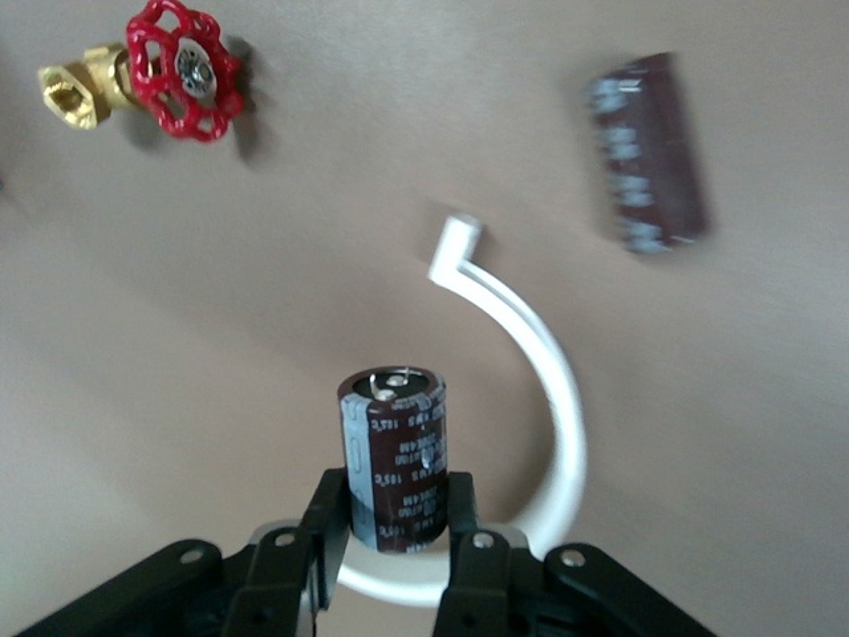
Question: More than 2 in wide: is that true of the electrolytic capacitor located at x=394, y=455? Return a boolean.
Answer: false

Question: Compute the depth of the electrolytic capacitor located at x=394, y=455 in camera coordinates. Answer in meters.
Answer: around 0.137 m

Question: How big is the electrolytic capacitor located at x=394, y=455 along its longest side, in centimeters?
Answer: around 5.3 cm

